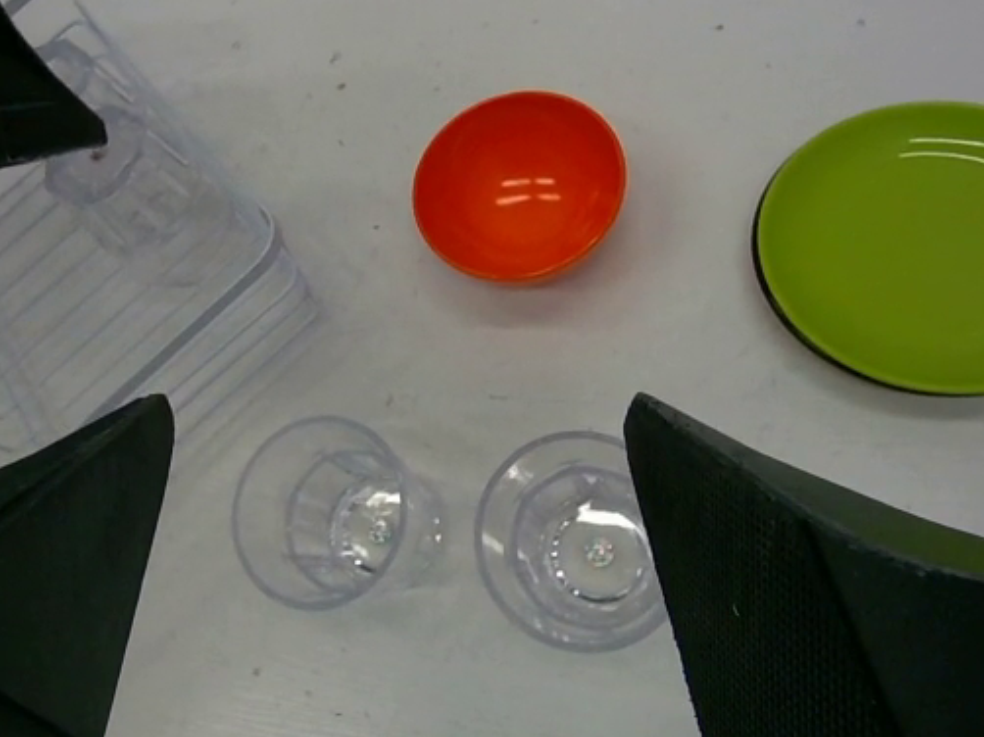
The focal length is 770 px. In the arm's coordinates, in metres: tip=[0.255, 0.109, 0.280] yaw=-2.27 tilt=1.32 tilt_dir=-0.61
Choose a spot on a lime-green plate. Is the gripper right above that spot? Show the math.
Lime-green plate: pixel (883, 222)
Spot straight below the gripper: (576, 550)
Offset right in the picture ≈ 0.165 m
Offset up in the picture ≈ 0.148 m
Picture right, in the arm's axes = (cos(yaw), sin(yaw)) = (cos(-2.27), sin(-2.27)) = (-0.644, -0.765)
Picture up, in the arm's axes = (-sin(yaw), cos(yaw)) = (0.765, -0.644)
Move = offset right · picture right + offset up · picture up = 0.165 · (-0.644, -0.765) + 0.148 · (0.765, -0.644) = (0.007, -0.222) m
Target = tip + move = (0.255, 0.109) + (0.007, -0.222) = (0.262, -0.113) m
Length of the move = √(0.007² + (-0.222)²) = 0.222 m
Lined up (within 0.02 m)? 0.222 ≥ 0.02, so no
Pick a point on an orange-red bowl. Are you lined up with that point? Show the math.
Orange-red bowl: pixel (522, 181)
Spot straight below the gripper: (576, 550)
Offset right in the picture ≈ -0.009 m
Offset up in the picture ≈ 0.197 m
Picture right, in the arm's axes = (cos(yaw), sin(yaw)) = (cos(-2.27), sin(-2.27)) = (-0.644, -0.765)
Picture up, in the arm's axes = (-sin(yaw), cos(yaw)) = (0.765, -0.644)
Move = offset right · picture right + offset up · picture up = -0.009 · (-0.644, -0.765) + 0.197 · (0.765, -0.644) = (0.157, -0.120) m
Target = tip + move = (0.255, 0.109) + (0.157, -0.120) = (0.412, -0.011) m
Length of the move = √(0.157² + (-0.120)²) = 0.198 m
Lined up (within 0.02 m)? 0.198 ≥ 0.02, so no
